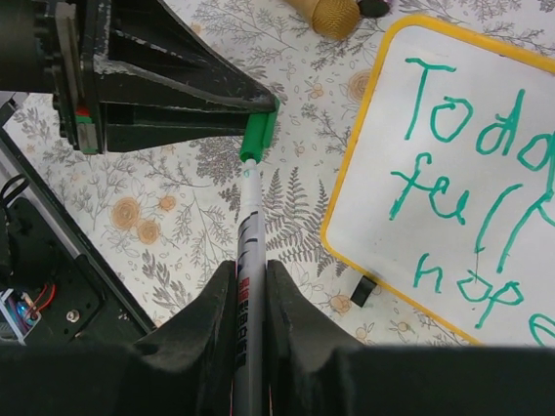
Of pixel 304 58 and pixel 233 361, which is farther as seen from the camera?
pixel 304 58

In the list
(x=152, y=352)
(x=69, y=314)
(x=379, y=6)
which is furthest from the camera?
(x=69, y=314)

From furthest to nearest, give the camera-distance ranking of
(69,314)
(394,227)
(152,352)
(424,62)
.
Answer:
(69,314)
(394,227)
(424,62)
(152,352)

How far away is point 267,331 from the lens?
0.113 m

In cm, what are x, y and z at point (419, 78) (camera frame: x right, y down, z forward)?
(8.7, -8.0, 26.7)

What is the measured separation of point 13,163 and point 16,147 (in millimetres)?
26

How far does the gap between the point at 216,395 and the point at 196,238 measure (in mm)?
392

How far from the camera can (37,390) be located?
3.0cm

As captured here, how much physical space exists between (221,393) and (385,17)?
46.3 centimetres

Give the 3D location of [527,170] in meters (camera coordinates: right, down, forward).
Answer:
(0.147, -0.022, 0.256)

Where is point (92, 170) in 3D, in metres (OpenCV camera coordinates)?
(-0.232, -0.047, 0.516)

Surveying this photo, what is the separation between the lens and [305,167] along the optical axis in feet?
1.443

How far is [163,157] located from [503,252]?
0.361 m

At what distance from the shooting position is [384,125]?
0.297 meters

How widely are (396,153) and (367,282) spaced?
0.396ft

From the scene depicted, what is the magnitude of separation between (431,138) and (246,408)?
0.234m

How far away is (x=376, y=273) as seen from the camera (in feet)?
1.207

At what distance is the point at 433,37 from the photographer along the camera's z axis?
9.90 inches

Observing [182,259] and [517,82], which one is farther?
[182,259]

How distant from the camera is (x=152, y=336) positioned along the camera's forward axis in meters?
0.082

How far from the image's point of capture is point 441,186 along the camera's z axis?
293mm

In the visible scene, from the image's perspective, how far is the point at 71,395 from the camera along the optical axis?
30 millimetres

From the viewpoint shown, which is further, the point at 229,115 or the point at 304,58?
the point at 304,58
